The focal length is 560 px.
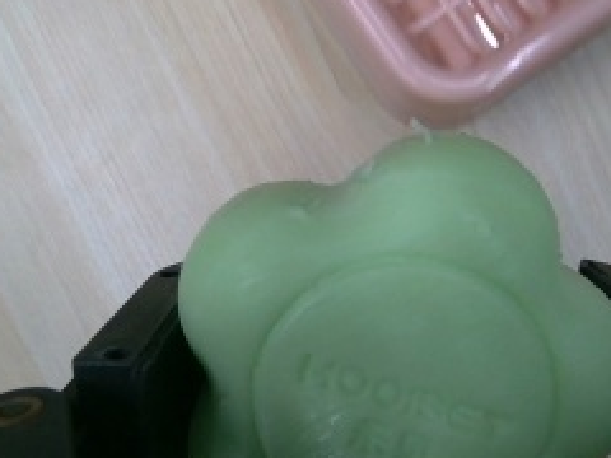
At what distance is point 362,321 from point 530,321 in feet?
0.065

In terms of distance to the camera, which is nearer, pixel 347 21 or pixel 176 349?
pixel 176 349

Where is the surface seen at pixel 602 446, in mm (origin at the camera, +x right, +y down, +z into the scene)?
(38, 28, 67)

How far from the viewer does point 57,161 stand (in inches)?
6.81

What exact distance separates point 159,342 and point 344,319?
25mm

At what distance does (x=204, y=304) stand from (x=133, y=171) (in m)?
0.112

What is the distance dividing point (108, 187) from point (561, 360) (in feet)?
0.471

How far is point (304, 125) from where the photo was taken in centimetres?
16.6

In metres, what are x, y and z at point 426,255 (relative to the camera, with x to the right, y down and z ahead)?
(0.014, 0.003, 0.063)

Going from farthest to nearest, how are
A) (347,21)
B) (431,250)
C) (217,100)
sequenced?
(217,100)
(347,21)
(431,250)

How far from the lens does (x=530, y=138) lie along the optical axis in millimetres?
161

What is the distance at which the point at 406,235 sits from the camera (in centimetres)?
6.3

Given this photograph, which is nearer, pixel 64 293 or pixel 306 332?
pixel 306 332

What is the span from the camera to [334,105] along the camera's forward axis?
0.541 feet

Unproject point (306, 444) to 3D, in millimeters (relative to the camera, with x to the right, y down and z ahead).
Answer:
(0, 26, 67)

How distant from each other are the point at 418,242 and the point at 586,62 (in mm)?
128

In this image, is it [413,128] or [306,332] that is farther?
[413,128]

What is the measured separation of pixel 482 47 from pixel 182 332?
0.378 ft

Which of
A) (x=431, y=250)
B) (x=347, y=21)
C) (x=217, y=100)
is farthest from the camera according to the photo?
(x=217, y=100)

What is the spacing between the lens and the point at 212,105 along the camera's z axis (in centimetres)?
16.8

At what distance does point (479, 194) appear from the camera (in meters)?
0.063

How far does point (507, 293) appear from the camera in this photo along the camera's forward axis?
6.3 cm

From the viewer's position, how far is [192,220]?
0.170 m
